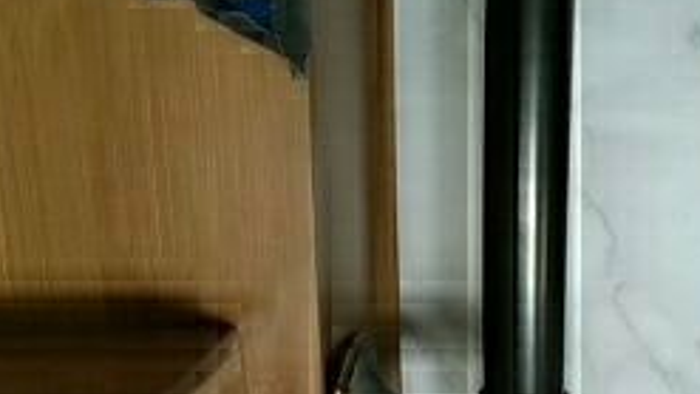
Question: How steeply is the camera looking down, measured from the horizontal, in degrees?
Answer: 76

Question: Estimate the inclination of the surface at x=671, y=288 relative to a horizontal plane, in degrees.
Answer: 0

